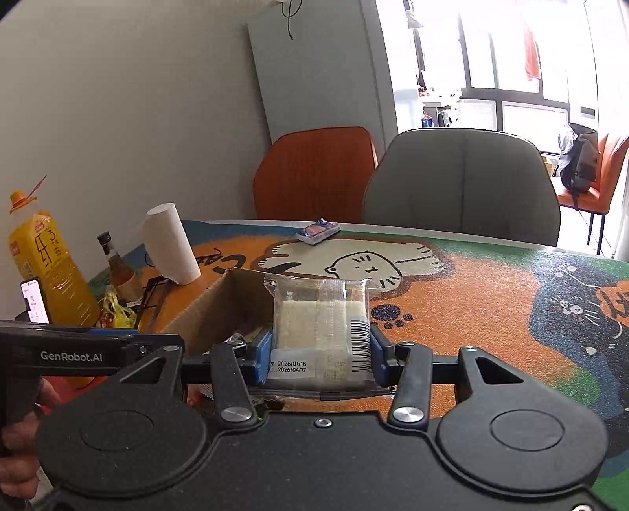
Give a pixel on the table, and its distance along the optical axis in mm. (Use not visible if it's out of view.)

(491, 315), 324mm

